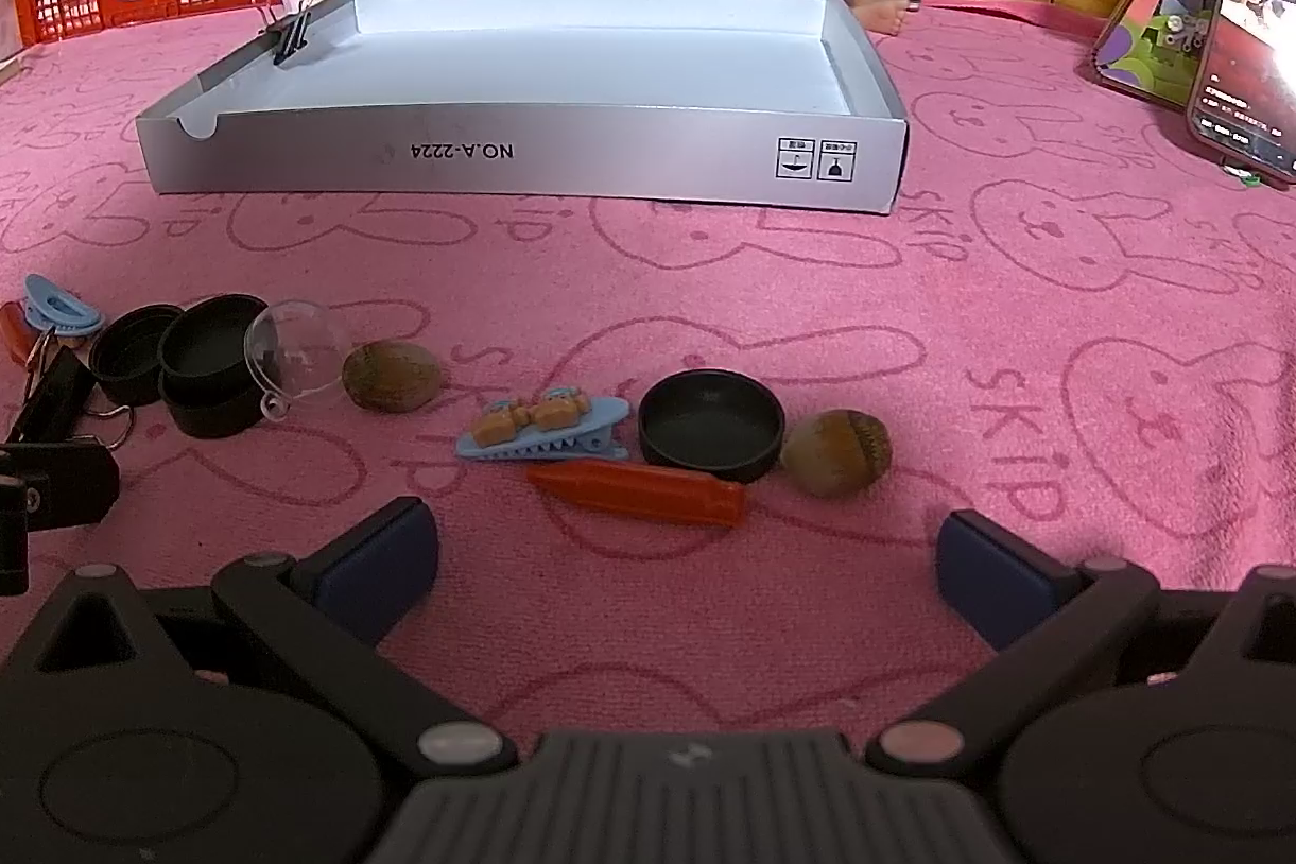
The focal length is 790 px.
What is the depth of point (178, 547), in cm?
14.4
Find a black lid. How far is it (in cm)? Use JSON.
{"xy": [711, 438], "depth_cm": 17.8}
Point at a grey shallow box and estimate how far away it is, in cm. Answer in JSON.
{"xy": [534, 157], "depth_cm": 26.1}
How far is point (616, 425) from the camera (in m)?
0.183
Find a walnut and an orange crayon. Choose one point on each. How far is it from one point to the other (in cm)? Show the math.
Walnut: pixel (836, 454), depth ≈ 16.1 cm
Orange crayon: pixel (637, 495), depth ≈ 16.0 cm
Gap in the image plane ≈ 4.2 cm
Depth gap = 16.1 - 16.0 = 0.1 cm
Distance = √(gap in the image plane² + depth gap²) = √(4.2² + 0.1²) = 4.2 cm
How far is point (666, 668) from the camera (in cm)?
13.5
